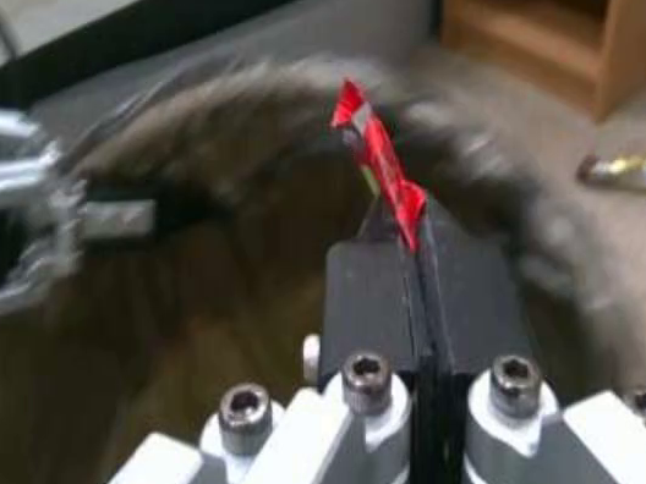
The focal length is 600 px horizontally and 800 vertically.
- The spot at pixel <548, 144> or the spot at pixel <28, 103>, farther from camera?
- The spot at pixel <548, 144>, by depth.
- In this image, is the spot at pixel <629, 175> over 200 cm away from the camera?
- No
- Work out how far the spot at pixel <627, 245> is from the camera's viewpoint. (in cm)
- About 87.1 cm.
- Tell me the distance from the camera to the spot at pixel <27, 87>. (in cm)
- The spot at pixel <27, 87> sits about 83.1 cm away.
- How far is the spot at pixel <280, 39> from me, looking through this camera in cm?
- Close to 101.3 cm.
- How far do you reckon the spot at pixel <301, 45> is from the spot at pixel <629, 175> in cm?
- Roughly 57.4 cm.
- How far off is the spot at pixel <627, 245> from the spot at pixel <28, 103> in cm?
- ~87.0 cm
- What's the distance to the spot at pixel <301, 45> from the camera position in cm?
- It's 104.7 cm away.
